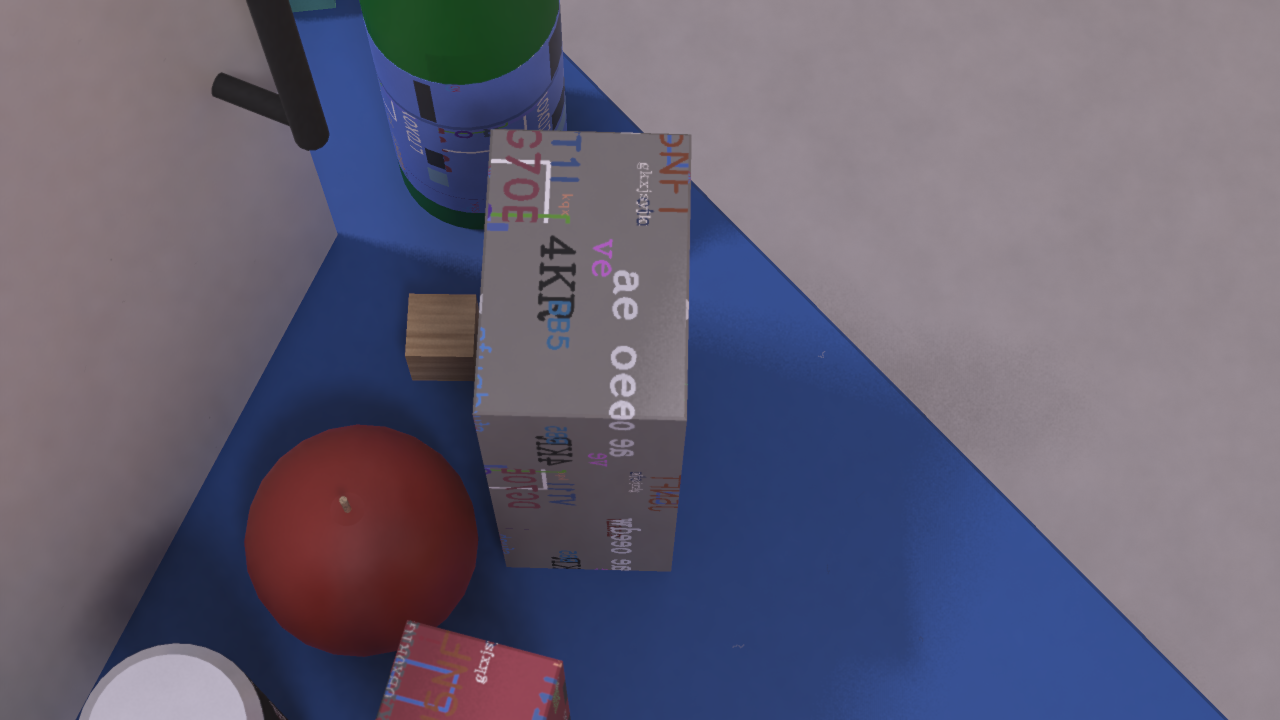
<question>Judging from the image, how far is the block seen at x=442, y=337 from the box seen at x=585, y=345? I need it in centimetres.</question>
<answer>16.3</answer>
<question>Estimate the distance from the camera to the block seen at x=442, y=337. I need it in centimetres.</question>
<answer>66.6</answer>
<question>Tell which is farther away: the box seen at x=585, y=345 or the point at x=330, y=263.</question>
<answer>point at x=330, y=263</answer>
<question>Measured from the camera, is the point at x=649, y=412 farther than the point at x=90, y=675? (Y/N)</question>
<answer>N</answer>
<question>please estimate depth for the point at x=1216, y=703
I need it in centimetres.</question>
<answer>134.8</answer>
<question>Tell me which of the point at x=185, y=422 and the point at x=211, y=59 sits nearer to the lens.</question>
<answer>point at x=211, y=59</answer>
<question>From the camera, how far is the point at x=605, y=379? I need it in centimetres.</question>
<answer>50.9</answer>
